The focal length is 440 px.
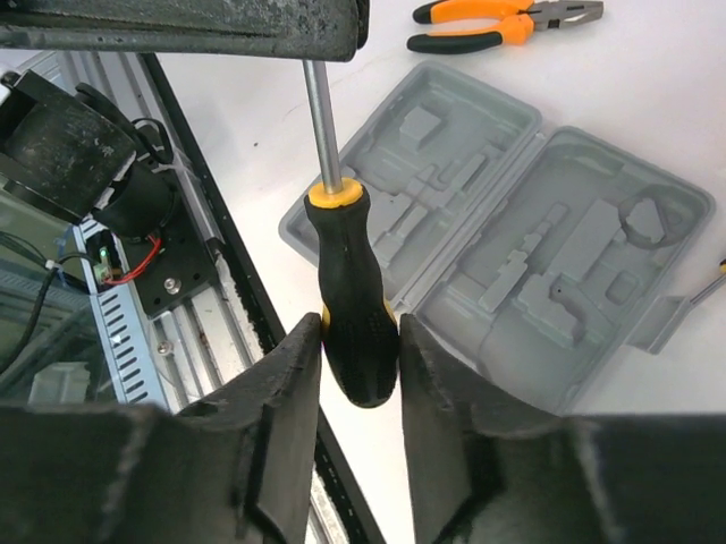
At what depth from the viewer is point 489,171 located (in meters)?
0.334

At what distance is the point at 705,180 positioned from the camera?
0.316 metres

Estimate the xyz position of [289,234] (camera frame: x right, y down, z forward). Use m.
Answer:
(-0.061, -0.030, 0.351)

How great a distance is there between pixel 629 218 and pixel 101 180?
36.8cm

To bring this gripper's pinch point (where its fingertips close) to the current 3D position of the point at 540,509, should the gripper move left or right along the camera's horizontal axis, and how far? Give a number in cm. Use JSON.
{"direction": "right", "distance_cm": 1.7}

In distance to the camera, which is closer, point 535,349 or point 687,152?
point 535,349

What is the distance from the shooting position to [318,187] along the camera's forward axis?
0.388ft

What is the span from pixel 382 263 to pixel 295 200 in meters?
0.105

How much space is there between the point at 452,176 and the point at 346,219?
0.841 ft

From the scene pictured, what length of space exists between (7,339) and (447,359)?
104.5 cm

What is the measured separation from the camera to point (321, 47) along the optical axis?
3.41 inches

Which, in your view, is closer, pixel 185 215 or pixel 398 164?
pixel 398 164

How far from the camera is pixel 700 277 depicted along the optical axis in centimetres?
29.5

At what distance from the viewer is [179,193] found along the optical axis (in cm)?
40.6

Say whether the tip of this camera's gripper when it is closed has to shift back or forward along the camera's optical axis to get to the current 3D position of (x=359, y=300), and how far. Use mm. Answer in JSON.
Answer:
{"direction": "back", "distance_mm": 25}

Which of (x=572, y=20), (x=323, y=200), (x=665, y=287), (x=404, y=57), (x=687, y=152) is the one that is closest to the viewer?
(x=323, y=200)

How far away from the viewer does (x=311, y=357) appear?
4.25 inches

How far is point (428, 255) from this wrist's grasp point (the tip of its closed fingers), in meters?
0.191

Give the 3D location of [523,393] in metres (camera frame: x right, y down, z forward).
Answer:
(0.104, 0.081, 0.293)

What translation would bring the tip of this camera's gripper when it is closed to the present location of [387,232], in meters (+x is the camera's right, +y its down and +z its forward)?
(0.018, -0.047, 0.193)

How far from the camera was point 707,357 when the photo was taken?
0.281 m

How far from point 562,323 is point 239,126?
0.338 m

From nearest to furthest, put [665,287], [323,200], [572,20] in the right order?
[323,200] < [665,287] < [572,20]

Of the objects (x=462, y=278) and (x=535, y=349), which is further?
(x=462, y=278)

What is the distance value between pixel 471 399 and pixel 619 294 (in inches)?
10.41

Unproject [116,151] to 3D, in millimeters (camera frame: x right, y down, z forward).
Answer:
(-174, -84, 306)

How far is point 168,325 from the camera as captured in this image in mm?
372
